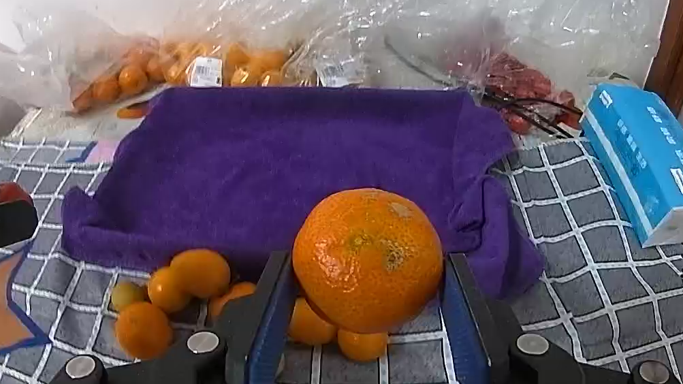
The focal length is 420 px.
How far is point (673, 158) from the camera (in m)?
0.289
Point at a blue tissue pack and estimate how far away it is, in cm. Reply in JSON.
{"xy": [671, 199], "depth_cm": 26.4}
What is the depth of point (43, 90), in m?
0.361
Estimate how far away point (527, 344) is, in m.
0.073
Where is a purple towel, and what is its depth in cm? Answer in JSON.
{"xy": [221, 169], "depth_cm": 37.6}
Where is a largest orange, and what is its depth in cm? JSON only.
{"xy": [368, 252], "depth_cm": 10.3}
